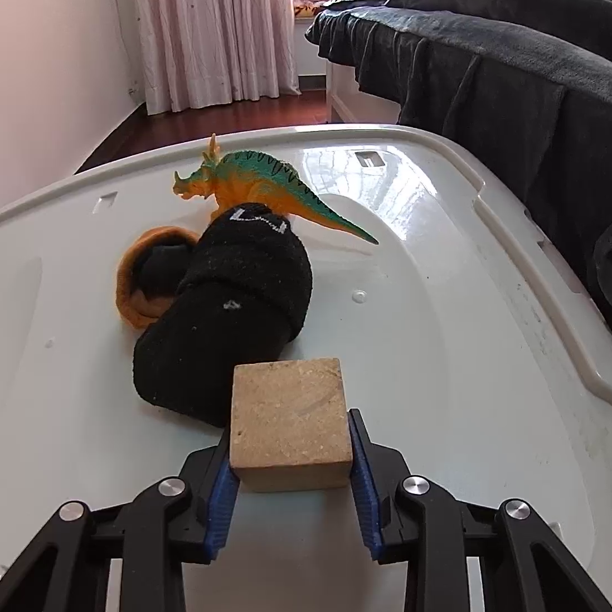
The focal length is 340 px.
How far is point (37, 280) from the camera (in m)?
0.198
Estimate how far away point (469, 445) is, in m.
0.120
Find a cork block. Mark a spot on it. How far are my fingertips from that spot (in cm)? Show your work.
Where the fingertips would meet: pixel (299, 435), depth: about 12.9 cm
Cork block: pixel (290, 425), depth: about 9.4 cm
Ahead = object depth - fingertip depth = 9.4 - 12.9 = -3.5 cm
Right of the fingertips: about -0.3 cm
Down from the fingertips: about -1.3 cm
Distance = sqrt(ahead^2 + right^2 + down^2) = sqrt((-3.5)^2 + (-0.3)^2 + (-1.3)^2) = 3.7 cm
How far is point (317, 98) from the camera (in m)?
1.446
